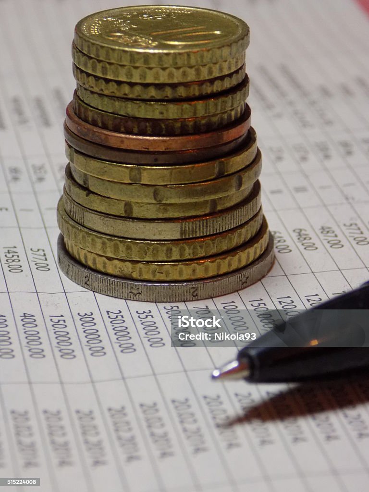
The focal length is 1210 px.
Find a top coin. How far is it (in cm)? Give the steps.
Pixel: (161, 36)
Edges: (74, 35), (248, 36)
Apparent size = √((248 - 74)² + (36 - 35)²) = 174 px
Real size ≈ 2.0 cm
Distance = focal length · real size / apparent size = 1210 · 2.0 / 174 = 13.9 cm
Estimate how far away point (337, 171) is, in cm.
18.1
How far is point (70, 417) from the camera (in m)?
0.126
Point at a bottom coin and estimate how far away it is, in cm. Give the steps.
Pixel: (164, 287)
Edges: (62, 271), (264, 275)
Apparent size = √((264 - 62)² + (275 - 271)²) = 202 px
Real size ≈ 2.4 cm
Distance = focal length · real size / apparent size = 1210 · 2.4 / 202 = 14.4 cm
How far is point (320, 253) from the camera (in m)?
0.157
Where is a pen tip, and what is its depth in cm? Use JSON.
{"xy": [232, 371], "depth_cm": 12.3}
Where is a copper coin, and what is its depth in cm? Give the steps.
Pixel: (149, 156)
Edges: (67, 141), (241, 145)
Apparent size = √((241 - 67)² + (145 - 141)²) = 174 px
Real size ≈ 2.0 cm
Distance = focal length · real size / apparent size = 1210 · 2.0 / 174 = 13.9 cm
